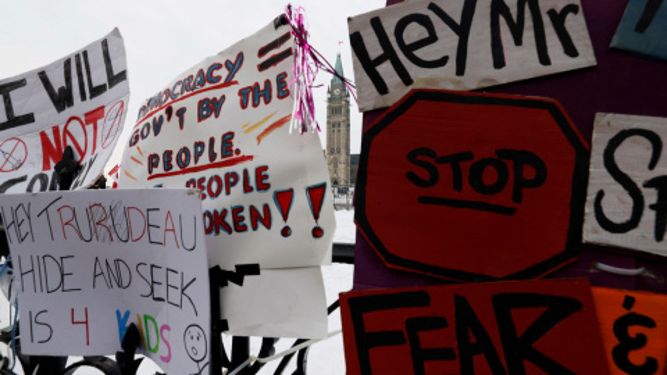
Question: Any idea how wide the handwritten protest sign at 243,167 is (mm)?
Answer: 467 millimetres.

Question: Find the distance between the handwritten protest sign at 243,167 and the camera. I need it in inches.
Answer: 40.0 inches.

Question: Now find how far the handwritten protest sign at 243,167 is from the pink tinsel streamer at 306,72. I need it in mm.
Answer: 255 millimetres.

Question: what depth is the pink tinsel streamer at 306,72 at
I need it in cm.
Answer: 98.4 centimetres.

